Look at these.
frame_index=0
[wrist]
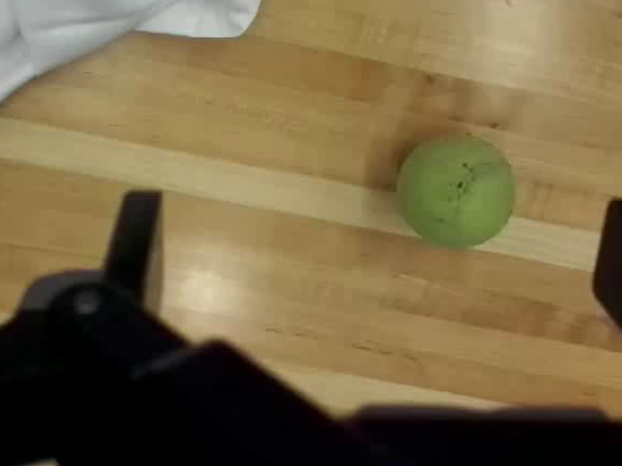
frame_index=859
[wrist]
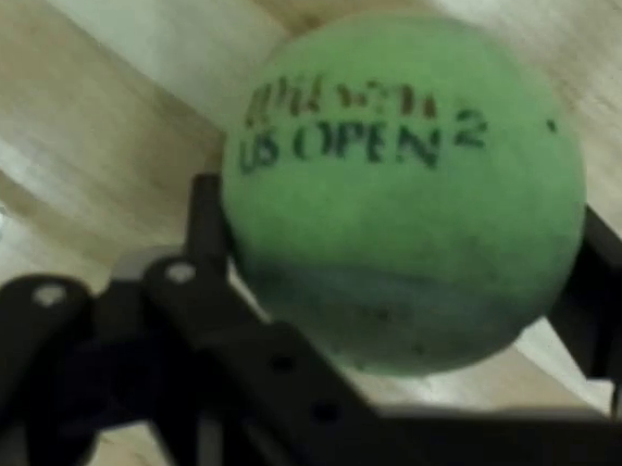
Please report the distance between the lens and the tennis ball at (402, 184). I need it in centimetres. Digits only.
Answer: 11.5
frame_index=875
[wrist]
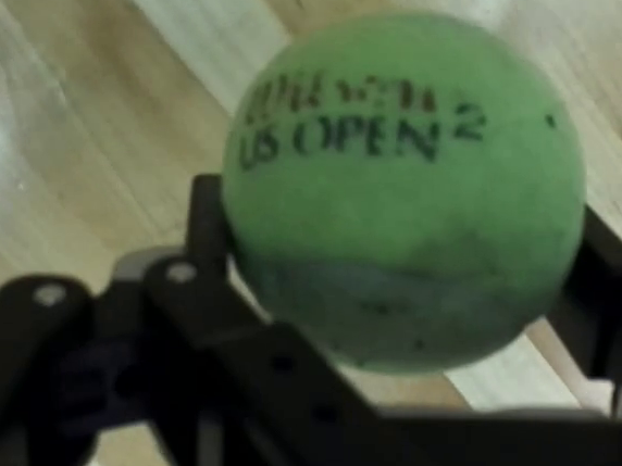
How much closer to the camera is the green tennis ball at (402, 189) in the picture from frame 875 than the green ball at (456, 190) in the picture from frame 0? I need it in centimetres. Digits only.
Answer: 31.5
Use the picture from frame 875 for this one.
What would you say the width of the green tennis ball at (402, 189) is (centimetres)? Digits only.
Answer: 5.9
